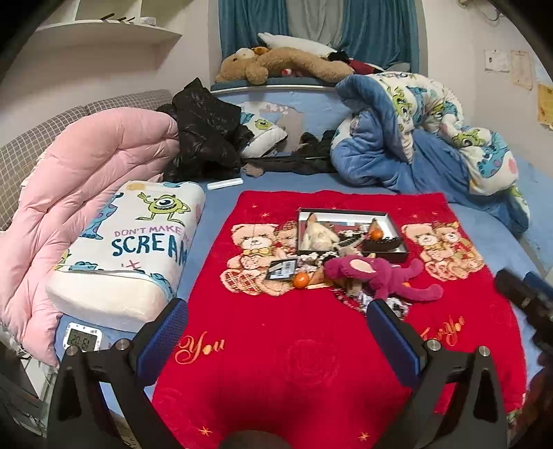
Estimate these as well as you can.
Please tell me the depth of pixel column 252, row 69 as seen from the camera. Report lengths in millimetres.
953
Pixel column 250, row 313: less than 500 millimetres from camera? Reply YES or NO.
YES.
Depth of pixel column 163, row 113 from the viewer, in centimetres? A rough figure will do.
81
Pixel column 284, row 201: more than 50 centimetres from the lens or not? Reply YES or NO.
YES.
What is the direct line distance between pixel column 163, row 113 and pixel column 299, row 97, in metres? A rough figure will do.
0.81
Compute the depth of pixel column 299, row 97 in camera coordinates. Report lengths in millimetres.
1117
